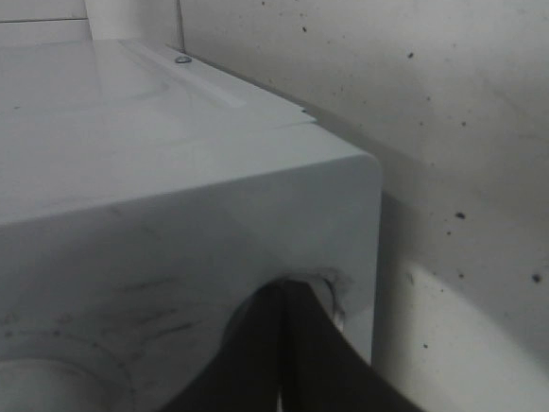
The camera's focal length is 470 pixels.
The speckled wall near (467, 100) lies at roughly 4.7 inches from the camera.
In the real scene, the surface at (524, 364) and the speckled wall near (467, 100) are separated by 2.6 inches, point to point.
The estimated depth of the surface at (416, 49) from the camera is 5.2 inches.
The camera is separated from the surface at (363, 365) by 3.2 inches.
